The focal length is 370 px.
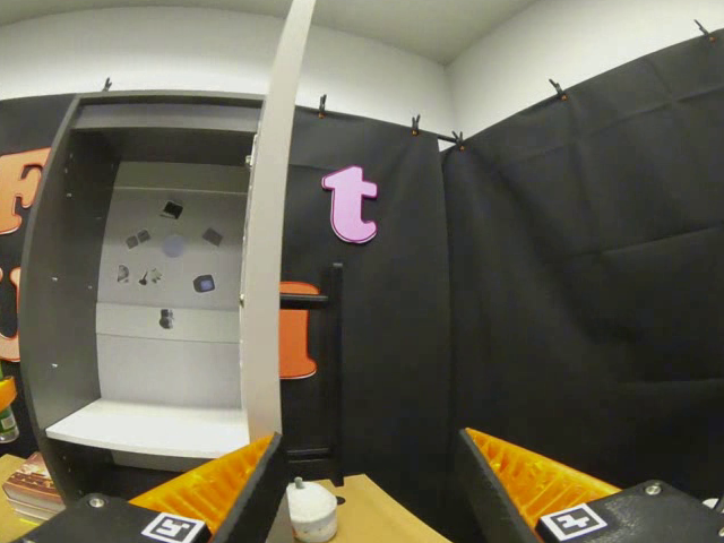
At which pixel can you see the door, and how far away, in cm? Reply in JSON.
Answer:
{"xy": [268, 252], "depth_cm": 16.9}

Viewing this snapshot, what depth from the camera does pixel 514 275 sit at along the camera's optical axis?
100.3 cm

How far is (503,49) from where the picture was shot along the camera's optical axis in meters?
1.711

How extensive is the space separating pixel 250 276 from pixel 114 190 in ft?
2.716

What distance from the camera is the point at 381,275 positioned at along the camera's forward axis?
1154mm

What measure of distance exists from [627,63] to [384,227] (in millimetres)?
1020

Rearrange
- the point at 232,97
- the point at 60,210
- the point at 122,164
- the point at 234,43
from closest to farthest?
the point at 60,210 → the point at 232,97 → the point at 122,164 → the point at 234,43

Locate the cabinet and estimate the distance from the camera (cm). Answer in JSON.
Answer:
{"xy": [61, 309], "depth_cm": 48.7}

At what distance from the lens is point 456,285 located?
1.239 m

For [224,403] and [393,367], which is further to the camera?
[393,367]

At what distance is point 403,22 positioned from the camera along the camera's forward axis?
1.883 meters

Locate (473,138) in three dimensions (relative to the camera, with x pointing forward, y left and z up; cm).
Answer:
(131.2, -44.7, 60.6)

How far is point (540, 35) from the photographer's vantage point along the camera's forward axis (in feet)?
4.641

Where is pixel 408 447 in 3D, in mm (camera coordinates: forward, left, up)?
(1053, -153, -658)

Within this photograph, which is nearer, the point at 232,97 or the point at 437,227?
the point at 232,97

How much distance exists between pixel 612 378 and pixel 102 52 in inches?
105.16

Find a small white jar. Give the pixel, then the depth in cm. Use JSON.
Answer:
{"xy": [312, 513], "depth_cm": 55.2}

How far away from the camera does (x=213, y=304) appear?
78.5 centimetres

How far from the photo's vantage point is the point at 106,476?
1.730ft

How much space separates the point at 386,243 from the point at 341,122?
21.88 inches
